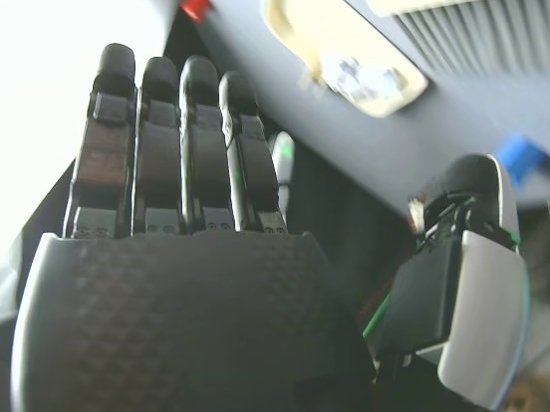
**Question:** Tell me: the spot at [400, 222] or the spot at [379, 15], which is nearer the camera?
[a] the spot at [400, 222]
[b] the spot at [379, 15]
**Answer:** b

**Question:** What's the camera's distance to the spot at [312, 157]?
[a] 21 inches
[b] 43 inches
[c] 30 inches
[d] 62 inches
**Answer:** c

**Question:** Compute the depth of the spot at [352, 208] in camera coordinates.
[a] 57 inches
[b] 210 inches
[c] 30 inches
[d] 110 inches
**Answer:** c

